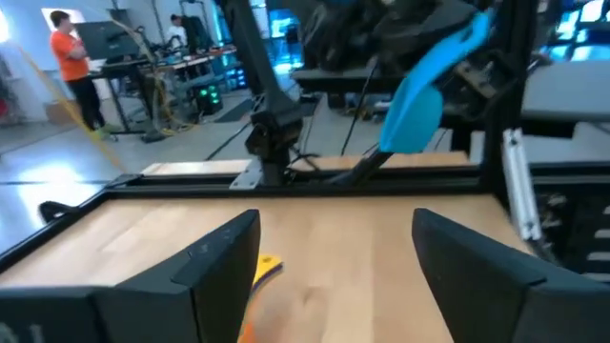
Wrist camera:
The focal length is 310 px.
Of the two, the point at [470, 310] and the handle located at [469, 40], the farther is the handle located at [469, 40].
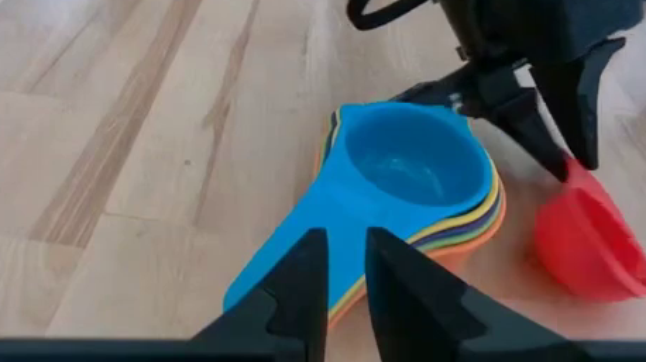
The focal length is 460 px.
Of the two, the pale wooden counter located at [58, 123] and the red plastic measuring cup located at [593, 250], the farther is the pale wooden counter.
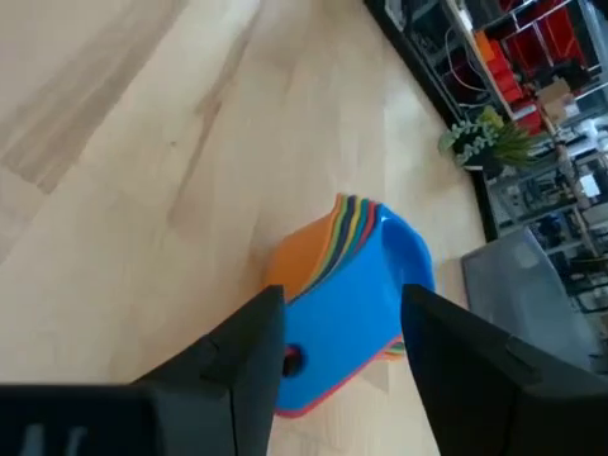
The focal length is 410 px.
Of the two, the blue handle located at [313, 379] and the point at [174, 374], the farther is the blue handle located at [313, 379].
